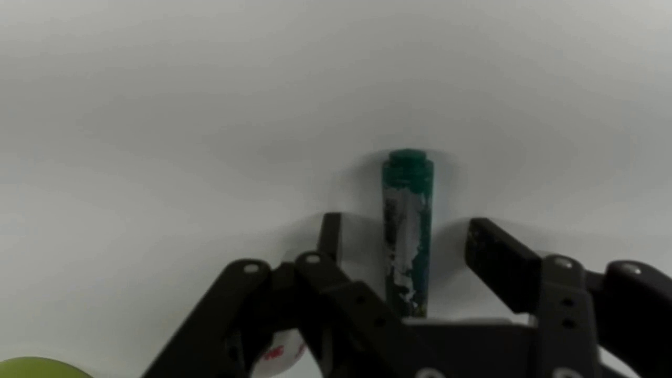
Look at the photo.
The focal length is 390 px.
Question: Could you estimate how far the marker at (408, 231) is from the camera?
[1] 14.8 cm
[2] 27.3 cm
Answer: [1] 14.8 cm

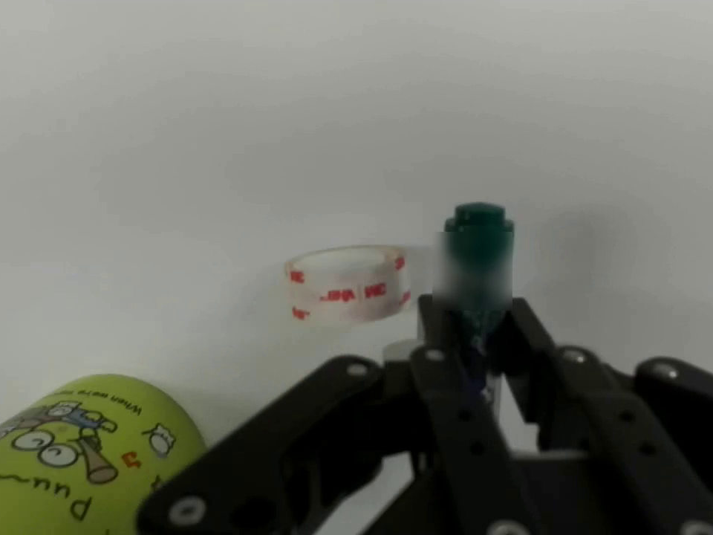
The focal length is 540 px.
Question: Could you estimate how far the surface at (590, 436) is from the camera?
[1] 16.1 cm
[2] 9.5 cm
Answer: [2] 9.5 cm

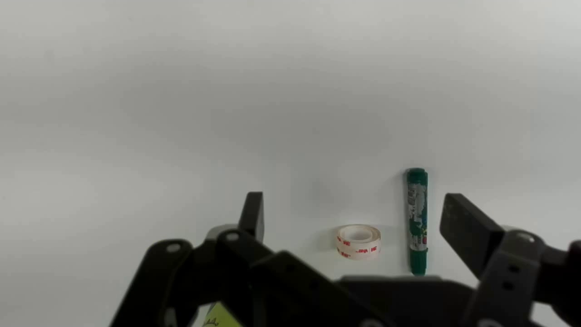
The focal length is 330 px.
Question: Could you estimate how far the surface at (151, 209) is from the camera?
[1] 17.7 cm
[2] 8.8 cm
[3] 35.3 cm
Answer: [3] 35.3 cm

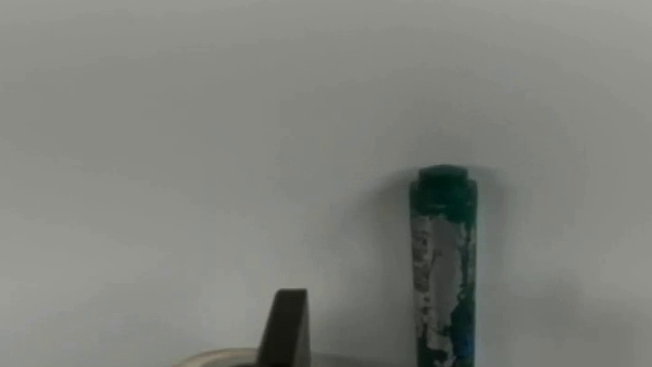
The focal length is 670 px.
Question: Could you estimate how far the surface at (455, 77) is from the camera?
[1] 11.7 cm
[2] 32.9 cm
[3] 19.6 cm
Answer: [3] 19.6 cm

